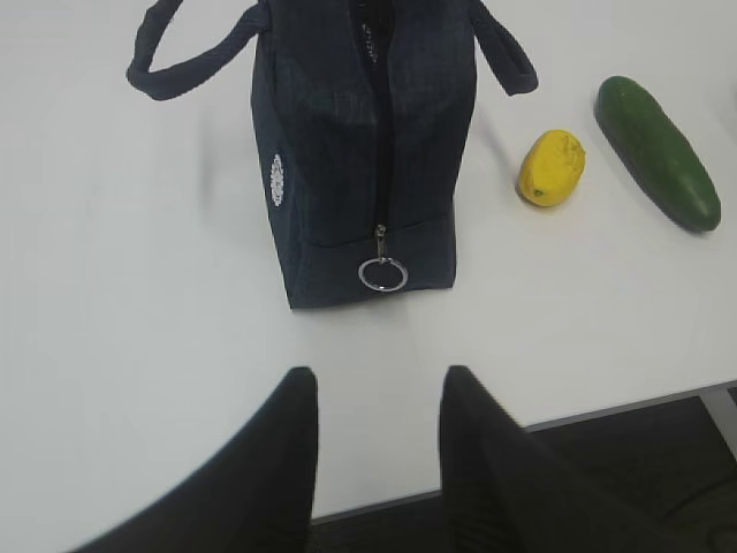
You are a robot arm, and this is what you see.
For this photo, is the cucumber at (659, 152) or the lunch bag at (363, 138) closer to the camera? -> Going with the lunch bag.
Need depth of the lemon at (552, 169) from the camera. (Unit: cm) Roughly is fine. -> Approximately 48cm.
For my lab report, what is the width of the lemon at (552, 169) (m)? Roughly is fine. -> 0.05m or so.
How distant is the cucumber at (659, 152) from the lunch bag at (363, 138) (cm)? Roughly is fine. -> Straight line: 33cm.
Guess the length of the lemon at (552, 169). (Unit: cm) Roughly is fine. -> Best guess, 7cm.
